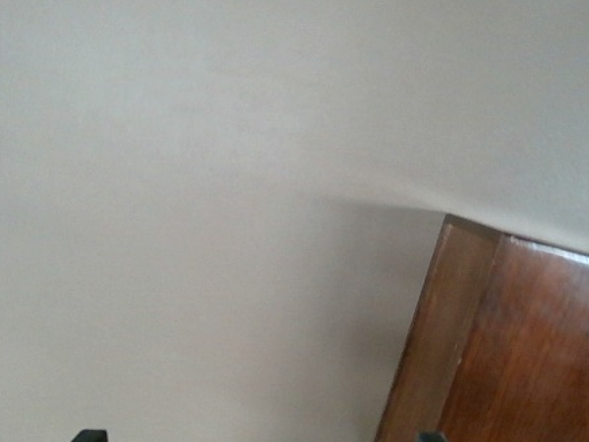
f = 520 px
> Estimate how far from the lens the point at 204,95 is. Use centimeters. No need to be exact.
64
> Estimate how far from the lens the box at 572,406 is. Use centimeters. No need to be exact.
43
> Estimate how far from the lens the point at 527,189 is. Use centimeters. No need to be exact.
62
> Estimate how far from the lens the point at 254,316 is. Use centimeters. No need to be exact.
66
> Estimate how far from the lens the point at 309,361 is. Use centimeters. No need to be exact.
66
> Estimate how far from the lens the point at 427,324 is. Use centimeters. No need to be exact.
57
